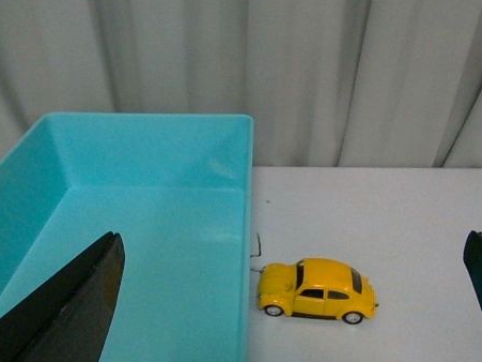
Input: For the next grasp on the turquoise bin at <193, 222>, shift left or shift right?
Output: Hmm, left.
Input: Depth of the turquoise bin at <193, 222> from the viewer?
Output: Somewhere near 478 mm.
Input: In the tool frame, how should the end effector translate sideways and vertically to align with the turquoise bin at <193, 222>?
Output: Shift 71 mm left and 244 mm down.
